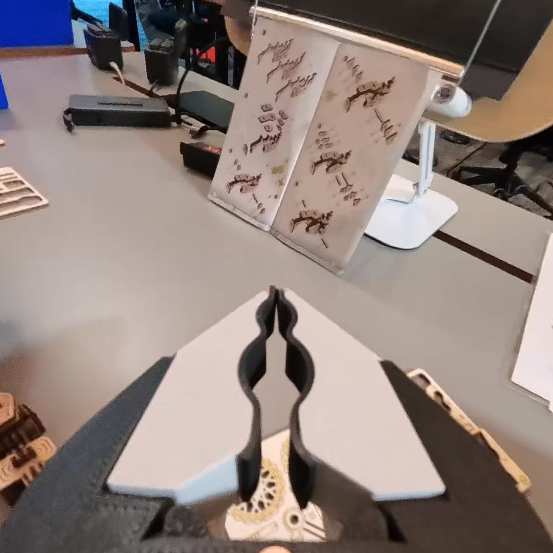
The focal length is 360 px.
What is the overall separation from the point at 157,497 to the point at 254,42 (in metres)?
0.39

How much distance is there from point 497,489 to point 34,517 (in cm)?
8.0

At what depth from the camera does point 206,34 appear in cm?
230.9

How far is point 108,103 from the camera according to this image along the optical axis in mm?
533

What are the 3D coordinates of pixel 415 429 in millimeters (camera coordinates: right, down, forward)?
(29, 33, 71)

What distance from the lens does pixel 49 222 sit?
1.107ft

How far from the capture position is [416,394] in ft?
0.27

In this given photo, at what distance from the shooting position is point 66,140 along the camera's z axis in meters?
0.48

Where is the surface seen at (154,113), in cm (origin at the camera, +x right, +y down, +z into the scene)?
(-17.0, -21.9, 53.5)

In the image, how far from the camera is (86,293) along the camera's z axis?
27.2 centimetres

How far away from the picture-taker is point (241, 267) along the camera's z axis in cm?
32.3

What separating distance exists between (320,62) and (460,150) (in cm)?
308.9

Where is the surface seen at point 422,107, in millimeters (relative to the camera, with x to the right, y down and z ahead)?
(106, -118, 279)

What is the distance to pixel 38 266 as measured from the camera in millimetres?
289

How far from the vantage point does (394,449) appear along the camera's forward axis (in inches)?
2.64

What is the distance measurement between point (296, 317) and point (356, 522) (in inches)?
2.55
